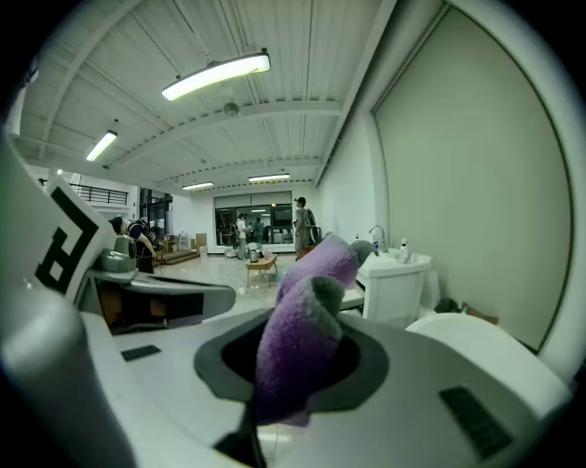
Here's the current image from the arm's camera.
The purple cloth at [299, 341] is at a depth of 6cm.
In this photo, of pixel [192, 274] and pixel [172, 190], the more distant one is pixel [172, 190].
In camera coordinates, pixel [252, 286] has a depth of 243cm.
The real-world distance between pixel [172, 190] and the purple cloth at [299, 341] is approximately 606cm.
